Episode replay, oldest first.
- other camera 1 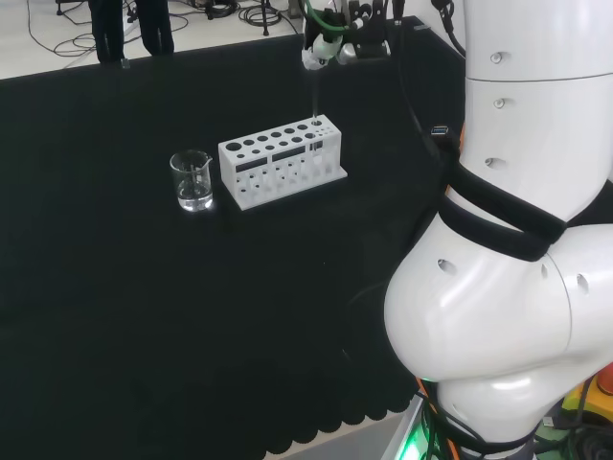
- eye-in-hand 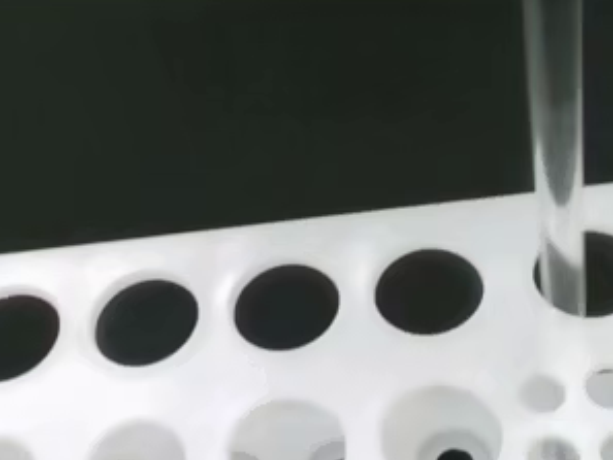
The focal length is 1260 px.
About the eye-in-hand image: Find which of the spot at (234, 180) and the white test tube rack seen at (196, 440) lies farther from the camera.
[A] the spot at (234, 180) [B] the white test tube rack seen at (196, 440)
A

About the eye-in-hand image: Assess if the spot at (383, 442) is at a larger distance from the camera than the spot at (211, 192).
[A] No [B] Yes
A

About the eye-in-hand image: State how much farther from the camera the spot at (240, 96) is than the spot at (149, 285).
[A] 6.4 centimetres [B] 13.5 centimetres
B

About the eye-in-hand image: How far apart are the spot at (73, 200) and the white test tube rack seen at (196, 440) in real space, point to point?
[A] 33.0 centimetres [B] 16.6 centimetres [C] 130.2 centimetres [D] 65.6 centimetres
B

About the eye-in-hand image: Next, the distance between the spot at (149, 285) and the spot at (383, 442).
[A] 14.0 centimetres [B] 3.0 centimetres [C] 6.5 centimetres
C

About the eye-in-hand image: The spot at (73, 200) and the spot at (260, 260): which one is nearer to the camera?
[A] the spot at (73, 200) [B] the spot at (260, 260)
B

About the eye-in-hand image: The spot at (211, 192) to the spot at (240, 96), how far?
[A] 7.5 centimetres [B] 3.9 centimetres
B

